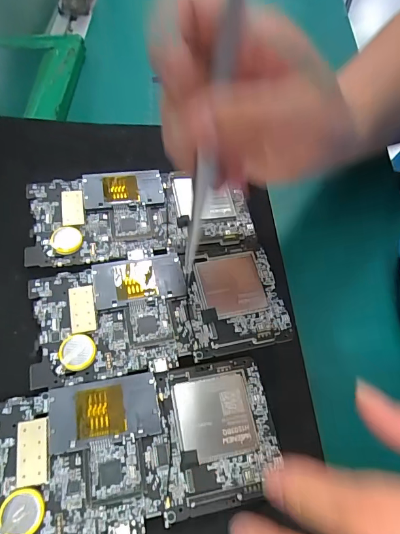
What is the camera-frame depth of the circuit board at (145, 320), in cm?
23.7
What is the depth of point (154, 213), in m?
0.265
